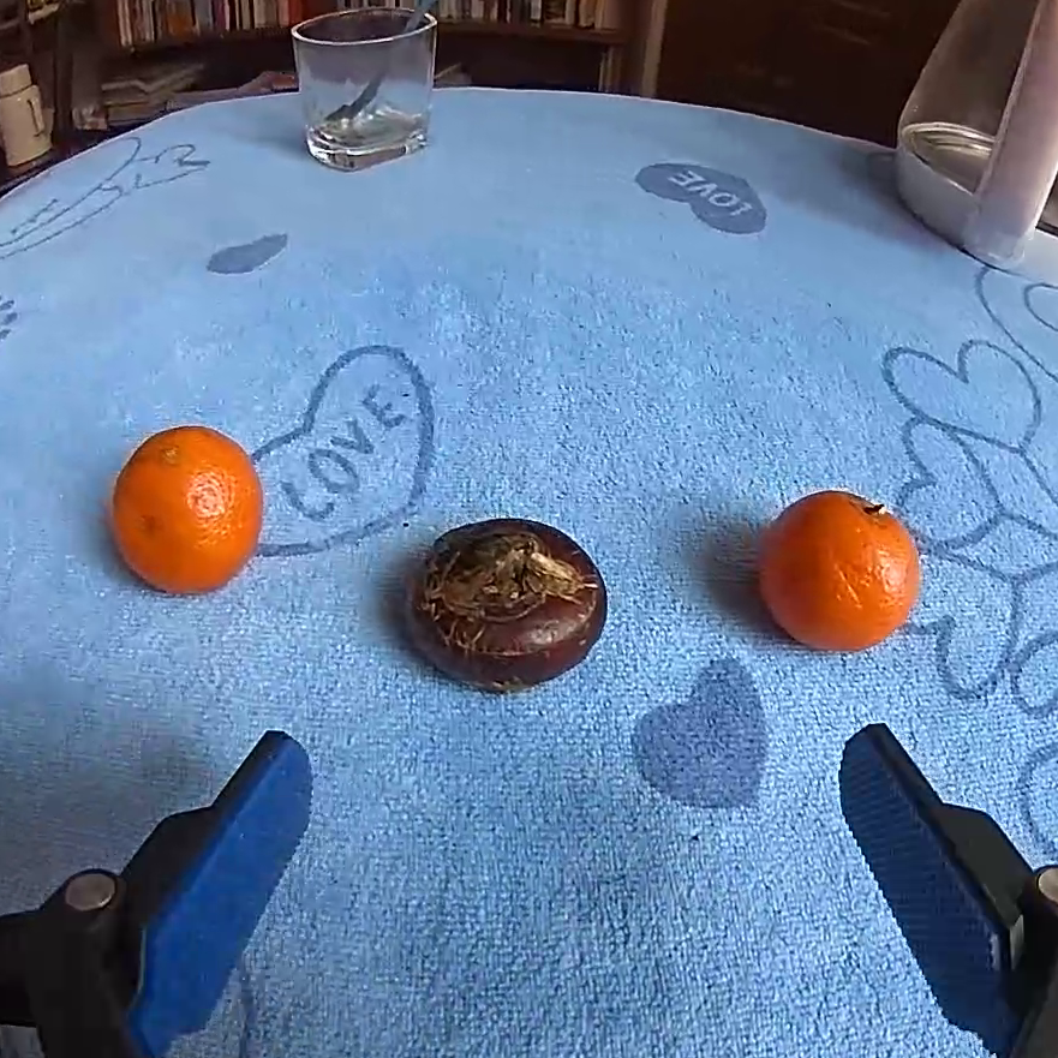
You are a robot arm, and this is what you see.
Quick check: width of the dark brown fruit? Roughly is fine. -> Approx. 4 cm.
I'm trying to tell which is farther from the camera, the blue tablecloth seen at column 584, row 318 or the dark brown fruit. -> The blue tablecloth.
Could you estimate how far the tumbler is from the camera? Roughly is fine. -> Approx. 31 cm.
